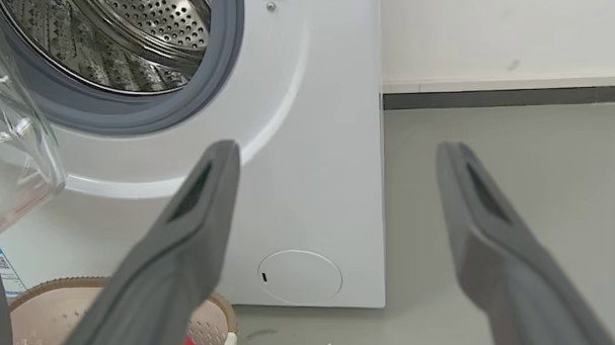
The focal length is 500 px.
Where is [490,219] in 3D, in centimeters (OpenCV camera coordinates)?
(3.3, 0.8, 8.9)

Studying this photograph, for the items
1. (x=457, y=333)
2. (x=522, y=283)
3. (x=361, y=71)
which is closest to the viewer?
(x=522, y=283)

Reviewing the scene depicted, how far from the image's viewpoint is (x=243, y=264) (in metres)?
0.673

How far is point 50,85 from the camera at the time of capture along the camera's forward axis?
603 mm

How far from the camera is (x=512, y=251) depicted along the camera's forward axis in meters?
0.082

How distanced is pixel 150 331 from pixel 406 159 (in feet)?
3.194

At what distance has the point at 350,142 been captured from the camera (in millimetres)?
535

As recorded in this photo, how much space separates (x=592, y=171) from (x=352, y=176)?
608 mm

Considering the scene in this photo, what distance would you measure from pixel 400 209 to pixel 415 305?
20.4cm

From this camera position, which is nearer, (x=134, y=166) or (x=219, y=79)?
(x=219, y=79)

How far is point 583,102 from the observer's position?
1.111 metres

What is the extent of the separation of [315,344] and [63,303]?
1.079ft

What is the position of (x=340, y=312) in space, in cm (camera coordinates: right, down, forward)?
(4.8, 20.1, 74.2)

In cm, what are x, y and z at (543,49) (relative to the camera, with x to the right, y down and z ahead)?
(51.3, -26.9, 104.4)

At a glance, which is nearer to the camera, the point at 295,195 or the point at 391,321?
the point at 295,195

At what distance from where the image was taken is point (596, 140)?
99.9 centimetres

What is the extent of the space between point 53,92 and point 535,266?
628mm

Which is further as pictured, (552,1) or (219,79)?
(552,1)

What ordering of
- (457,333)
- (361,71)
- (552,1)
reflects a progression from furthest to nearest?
(552,1) → (457,333) → (361,71)

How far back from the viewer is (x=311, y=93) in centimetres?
50.2

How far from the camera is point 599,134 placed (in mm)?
1015

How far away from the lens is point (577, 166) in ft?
3.098

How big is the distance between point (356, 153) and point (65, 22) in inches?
22.69
